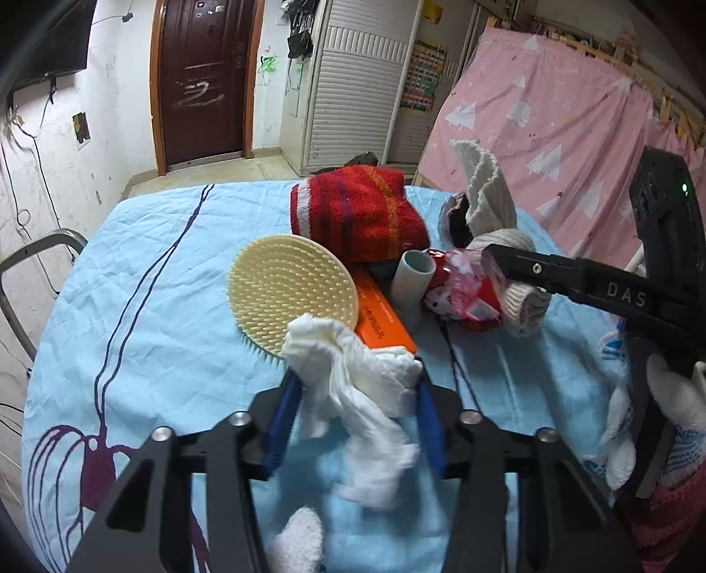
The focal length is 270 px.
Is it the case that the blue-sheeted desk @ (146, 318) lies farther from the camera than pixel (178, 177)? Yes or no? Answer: No.
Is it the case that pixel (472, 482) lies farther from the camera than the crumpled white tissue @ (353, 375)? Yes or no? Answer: No.
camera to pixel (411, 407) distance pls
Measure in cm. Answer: 10.2 cm.
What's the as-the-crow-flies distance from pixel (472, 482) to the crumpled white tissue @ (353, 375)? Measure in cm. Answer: 6.3 cm.
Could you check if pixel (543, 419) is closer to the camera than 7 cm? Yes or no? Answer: No.
